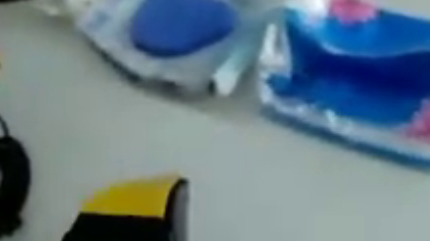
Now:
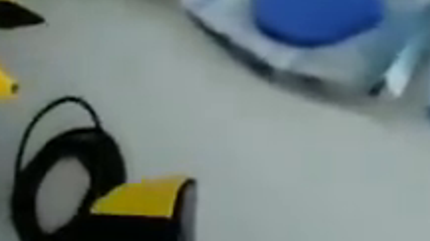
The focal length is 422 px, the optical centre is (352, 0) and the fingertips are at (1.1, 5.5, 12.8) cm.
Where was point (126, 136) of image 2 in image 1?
[31, 143]
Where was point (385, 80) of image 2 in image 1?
[214, 80]
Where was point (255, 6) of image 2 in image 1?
[133, 25]
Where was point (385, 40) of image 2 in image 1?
[230, 47]
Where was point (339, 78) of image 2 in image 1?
[188, 82]
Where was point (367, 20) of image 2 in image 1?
[219, 31]
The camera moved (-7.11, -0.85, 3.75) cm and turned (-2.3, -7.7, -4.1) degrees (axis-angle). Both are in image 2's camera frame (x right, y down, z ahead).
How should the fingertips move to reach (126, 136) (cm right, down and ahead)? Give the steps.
In image 1: (31, 143)
Lens distortion: too large to triangulate
Depth by eye: about 25.0 cm
Right of the camera: about -15.6 cm
Down from the camera: about 9.4 cm
Offset = (right, down, depth) - fingertips = (-15.6, 9.4, 25.0) - (1.1, 5.5, 12.8) = (-16.7, 3.9, 12.2) cm
Would closing now pinch that exact spot? no
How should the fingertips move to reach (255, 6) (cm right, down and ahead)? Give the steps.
In image 1: (133, 25)
Lens distortion: too large to triangulate
Depth by eye: about 32.0 cm
Right of the camera = (x - centre x) * depth / focal length = (255 - 352) * 32.0 / 422 = -7.4 cm
Down from the camera = (y - centre y) * depth / focal length = (6 - 0) * 32.0 / 422 = 0.5 cm
Offset = (right, down, depth) - fingertips = (-7.4, 0.5, 32.0) - (1.1, 5.5, 12.8) = (-8.5, -5.0, 19.2) cm
Would closing now pinch that exact spot? no
